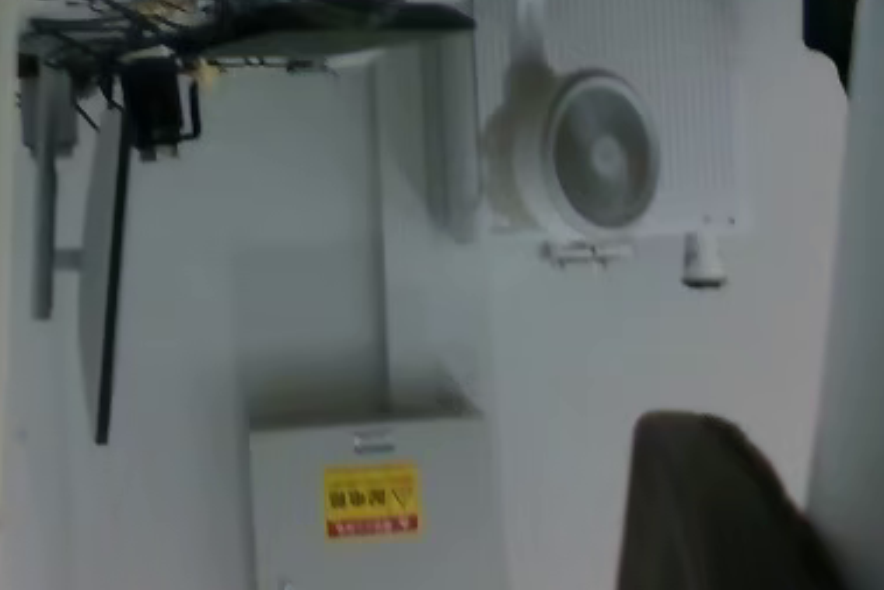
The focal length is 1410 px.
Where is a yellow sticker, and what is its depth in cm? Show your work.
Position in the image: (372, 500)
Endpoints: (324, 503), (417, 499)
Span in pixels = sqrt((417 - 324)^2 + (503 - 499)^2) = 93 px
Actual span ≈ 15.8 cm
Depth = focal length * actual span / span in pixels = 1410 * 15.8 / 93 = 239.5 cm
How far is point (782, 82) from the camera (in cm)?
251.7
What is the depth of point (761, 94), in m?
2.507
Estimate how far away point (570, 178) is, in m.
2.292
